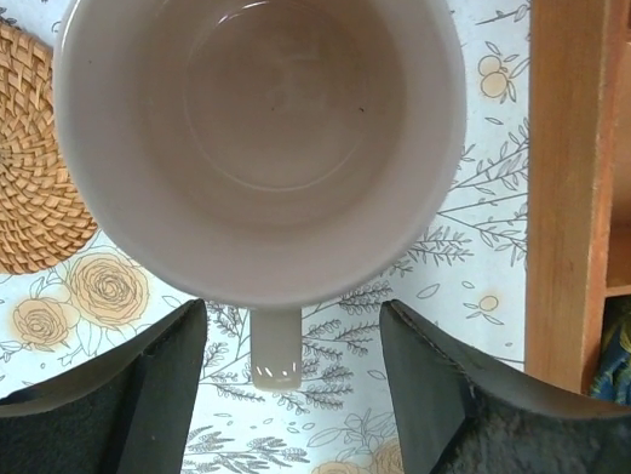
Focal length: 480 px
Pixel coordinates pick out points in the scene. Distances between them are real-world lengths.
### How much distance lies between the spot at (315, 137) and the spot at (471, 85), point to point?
6.7 centimetres

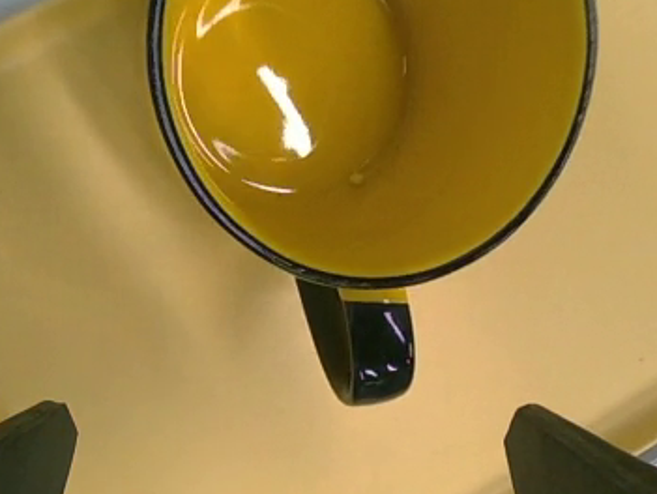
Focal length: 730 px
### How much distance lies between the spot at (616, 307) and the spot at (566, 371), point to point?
2.9 centimetres

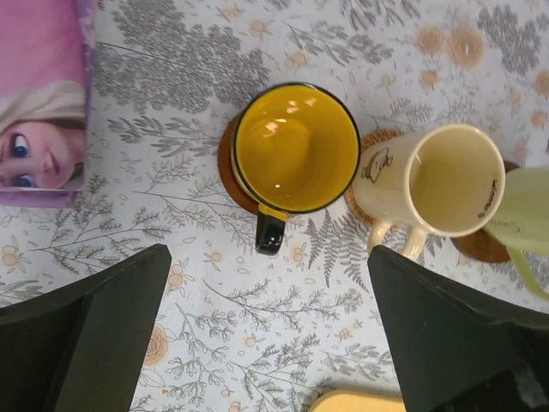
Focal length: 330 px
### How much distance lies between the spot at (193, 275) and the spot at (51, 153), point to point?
15.4 centimetres

